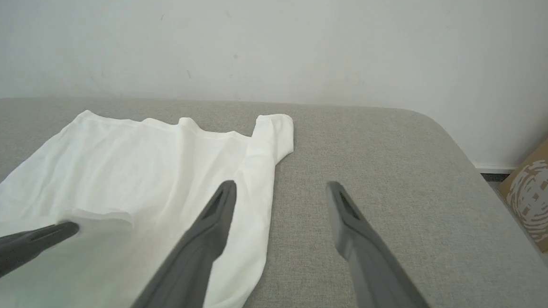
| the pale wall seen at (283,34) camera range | 52.1 cm |
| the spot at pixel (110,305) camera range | 21.1 cm |
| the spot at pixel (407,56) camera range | 53.7 cm |
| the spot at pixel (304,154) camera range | 35.8 cm |
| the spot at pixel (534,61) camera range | 52.0 cm |
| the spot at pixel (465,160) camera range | 38.2 cm |
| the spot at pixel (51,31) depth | 53.8 cm |
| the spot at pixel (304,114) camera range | 45.9 cm |
